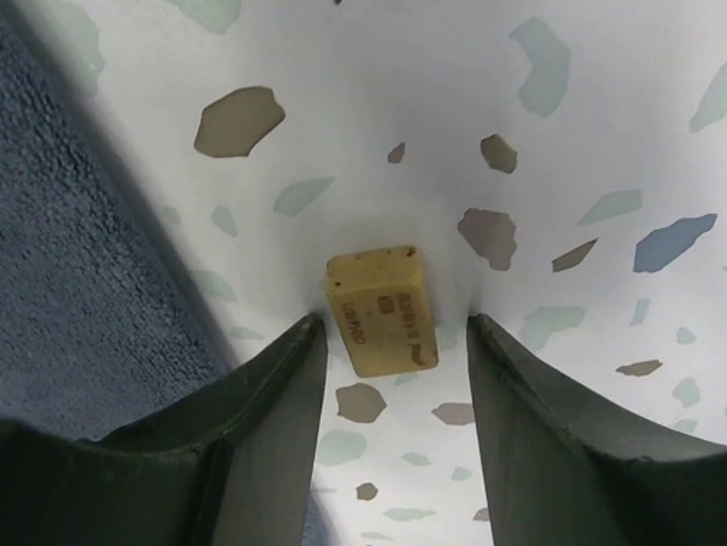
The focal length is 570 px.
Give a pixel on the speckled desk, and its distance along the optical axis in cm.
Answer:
[603, 121], 10.9 cm

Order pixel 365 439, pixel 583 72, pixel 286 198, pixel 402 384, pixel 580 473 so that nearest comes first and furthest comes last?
pixel 580 473 → pixel 583 72 → pixel 286 198 → pixel 402 384 → pixel 365 439

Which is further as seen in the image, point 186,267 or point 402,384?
point 402,384

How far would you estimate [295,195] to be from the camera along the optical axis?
123 millimetres

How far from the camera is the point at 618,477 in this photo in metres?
0.048

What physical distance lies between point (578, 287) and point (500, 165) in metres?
0.044

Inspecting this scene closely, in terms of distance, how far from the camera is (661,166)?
11.6cm

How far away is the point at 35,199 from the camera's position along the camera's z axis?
0.359 ft

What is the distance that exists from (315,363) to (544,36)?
87mm

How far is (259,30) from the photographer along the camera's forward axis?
0.325 feet

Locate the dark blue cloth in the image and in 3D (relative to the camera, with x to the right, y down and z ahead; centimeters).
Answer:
[30,219], at (-6.5, -1.0, 11.3)

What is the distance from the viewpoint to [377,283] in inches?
4.95

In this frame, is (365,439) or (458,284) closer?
(458,284)

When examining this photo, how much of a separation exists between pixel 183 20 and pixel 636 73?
0.273ft

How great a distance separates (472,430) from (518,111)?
11.5cm

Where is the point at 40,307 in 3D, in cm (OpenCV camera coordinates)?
(-7.3, 0.8, 13.1)

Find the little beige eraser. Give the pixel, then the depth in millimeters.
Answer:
(382, 311), 130 millimeters

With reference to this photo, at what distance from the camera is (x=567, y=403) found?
8.5 cm

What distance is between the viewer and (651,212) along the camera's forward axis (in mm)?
125

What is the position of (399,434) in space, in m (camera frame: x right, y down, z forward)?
(0.012, 0.054, 0.188)
